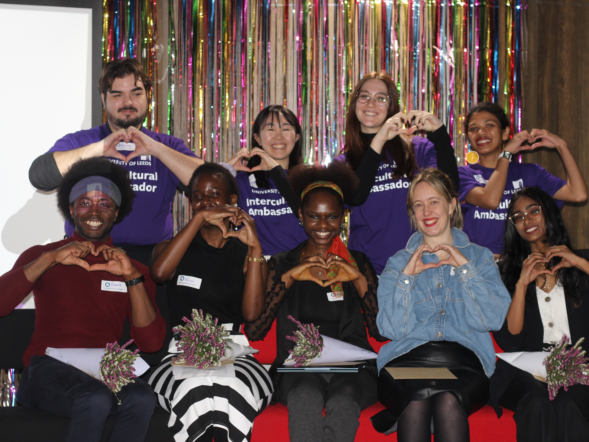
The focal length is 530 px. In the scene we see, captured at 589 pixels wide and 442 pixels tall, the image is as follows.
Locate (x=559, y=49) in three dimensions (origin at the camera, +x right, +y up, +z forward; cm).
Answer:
(218, 141, 436)

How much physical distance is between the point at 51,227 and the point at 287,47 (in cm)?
233

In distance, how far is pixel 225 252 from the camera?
110 inches

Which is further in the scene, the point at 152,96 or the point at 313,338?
the point at 152,96

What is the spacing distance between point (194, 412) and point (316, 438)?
1.70ft

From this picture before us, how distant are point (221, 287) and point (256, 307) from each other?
0.69 ft

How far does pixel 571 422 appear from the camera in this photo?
2.26 m

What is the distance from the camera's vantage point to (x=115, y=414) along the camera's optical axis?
2.38 meters

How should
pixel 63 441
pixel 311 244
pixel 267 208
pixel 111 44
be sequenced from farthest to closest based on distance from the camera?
pixel 111 44 → pixel 267 208 → pixel 311 244 → pixel 63 441

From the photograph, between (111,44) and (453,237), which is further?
(111,44)

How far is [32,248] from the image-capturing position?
8.68ft

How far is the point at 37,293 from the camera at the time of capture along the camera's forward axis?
258 centimetres

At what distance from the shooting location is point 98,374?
2364mm

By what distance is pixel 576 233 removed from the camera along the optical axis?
432cm

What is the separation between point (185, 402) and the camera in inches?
88.8

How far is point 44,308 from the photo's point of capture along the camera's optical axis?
2.55 meters

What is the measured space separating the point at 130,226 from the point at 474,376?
2.09 meters

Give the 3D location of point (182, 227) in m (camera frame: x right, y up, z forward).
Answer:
(-0.89, -0.05, 4.27)

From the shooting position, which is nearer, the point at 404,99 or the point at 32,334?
the point at 32,334

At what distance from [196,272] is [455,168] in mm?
1648

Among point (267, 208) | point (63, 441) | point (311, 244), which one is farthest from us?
point (267, 208)

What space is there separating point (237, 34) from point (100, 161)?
1.95 meters

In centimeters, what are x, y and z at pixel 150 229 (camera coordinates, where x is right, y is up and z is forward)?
(-88, -5, 327)
